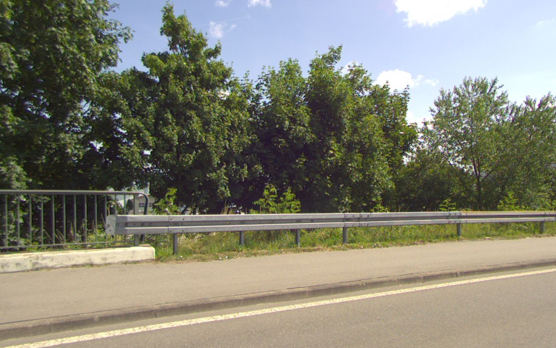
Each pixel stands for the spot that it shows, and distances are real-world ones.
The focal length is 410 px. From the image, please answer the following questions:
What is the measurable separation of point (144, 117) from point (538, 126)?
49.4 ft

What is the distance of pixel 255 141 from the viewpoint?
1138 centimetres

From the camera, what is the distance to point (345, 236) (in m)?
9.72

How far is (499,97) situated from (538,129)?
423cm

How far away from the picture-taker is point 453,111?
18.1 m

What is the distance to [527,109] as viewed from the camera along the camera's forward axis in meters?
16.8

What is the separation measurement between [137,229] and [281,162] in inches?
210

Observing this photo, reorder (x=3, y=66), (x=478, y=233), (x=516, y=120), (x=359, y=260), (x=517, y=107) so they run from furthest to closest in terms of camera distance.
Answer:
(x=517, y=107) → (x=516, y=120) → (x=478, y=233) → (x=3, y=66) → (x=359, y=260)

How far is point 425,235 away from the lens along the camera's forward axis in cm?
1055

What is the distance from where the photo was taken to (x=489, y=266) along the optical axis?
738cm

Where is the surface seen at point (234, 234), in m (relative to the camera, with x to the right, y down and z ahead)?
(-0.92, 1.23, 8.68)

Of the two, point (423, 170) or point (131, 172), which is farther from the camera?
point (423, 170)

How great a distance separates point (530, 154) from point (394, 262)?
42.2 ft

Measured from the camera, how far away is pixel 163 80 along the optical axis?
956 cm

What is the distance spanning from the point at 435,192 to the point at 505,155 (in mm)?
2999

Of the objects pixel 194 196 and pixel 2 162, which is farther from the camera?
pixel 194 196

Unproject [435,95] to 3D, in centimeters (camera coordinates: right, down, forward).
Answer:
(667, -318, 1782)

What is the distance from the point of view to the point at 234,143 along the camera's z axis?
1007 centimetres

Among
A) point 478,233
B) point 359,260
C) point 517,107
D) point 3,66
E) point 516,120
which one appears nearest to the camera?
point 359,260

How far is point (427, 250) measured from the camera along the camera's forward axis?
8.64 meters

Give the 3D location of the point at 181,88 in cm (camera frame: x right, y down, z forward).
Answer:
(-226, -190, 960)

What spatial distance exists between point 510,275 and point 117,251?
21.1 ft

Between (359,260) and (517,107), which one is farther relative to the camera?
(517,107)
